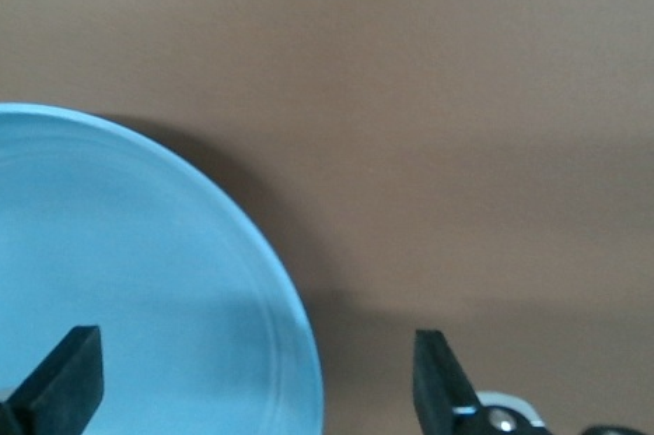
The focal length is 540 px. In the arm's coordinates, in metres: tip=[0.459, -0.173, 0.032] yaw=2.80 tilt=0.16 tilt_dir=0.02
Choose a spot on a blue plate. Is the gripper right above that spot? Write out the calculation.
Blue plate: at (10, 224)
Going straight down, the gripper lands at: (278, 304)
Offset right in the picture ~ -0.106 m
Offset up in the picture ~ 0.023 m
Picture right, in the arm's axes = (cos(yaw), sin(yaw)) = (cos(2.80), sin(2.80)) = (-0.942, 0.335)
Picture up, in the arm's axes = (-sin(yaw), cos(yaw)) = (-0.335, -0.942)
Move = offset right * picture right + offset up * picture up = -0.106 * (-0.942, 0.335) + 0.023 * (-0.335, -0.942) = (0.092, -0.057) m
New position = tip + move = (0.459, -0.173) + (0.092, -0.057) = (0.551, -0.230) m
Length of the move = sqrt(0.092**2 + (-0.057)**2) = 0.108 m
Lined up (within 0.02 m)? 0.108 >= 0.02, so no
